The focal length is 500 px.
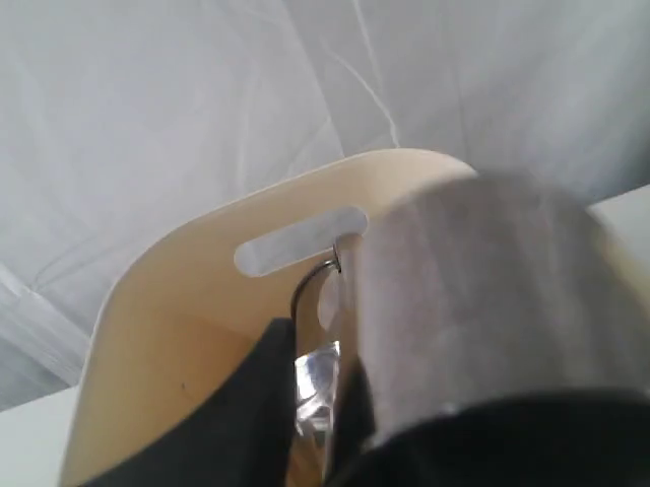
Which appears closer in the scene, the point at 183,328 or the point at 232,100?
the point at 183,328

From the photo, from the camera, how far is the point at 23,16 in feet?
0.938

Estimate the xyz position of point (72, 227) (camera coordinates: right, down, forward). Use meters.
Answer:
(-0.191, 0.005, 0.385)

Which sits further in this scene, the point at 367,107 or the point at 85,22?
the point at 367,107

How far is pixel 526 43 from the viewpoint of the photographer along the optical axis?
357 millimetres

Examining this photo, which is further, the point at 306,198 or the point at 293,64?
the point at 293,64

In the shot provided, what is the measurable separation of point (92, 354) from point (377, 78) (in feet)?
0.824

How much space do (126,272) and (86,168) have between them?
15.6 centimetres

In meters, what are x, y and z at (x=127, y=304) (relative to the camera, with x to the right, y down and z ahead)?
(-0.090, 0.039, 0.232)

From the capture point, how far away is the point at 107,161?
0.355 m

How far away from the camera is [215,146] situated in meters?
0.364

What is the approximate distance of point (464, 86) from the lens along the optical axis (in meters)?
0.369

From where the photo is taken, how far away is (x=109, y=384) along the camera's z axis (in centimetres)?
20.3

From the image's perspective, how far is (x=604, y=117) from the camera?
1.338 feet

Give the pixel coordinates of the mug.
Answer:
(488, 294)

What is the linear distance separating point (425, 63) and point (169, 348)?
250 mm

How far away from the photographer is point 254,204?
0.837 feet

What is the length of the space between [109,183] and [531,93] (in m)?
0.323
